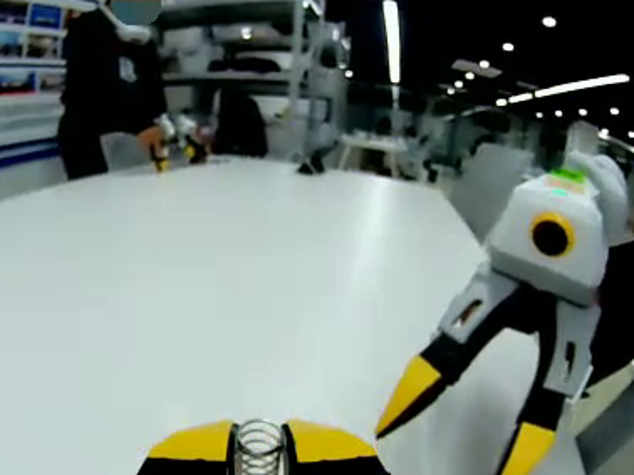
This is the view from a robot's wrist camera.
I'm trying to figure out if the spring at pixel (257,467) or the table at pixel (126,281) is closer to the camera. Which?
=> the spring
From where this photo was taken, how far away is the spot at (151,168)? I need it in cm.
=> 121.2 centimeters
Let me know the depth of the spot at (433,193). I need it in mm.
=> 1394 millimeters
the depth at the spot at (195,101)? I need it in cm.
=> 297.6 centimeters
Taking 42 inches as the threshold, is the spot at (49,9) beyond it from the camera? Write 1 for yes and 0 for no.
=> 1
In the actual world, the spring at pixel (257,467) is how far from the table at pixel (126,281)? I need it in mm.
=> 384 millimeters
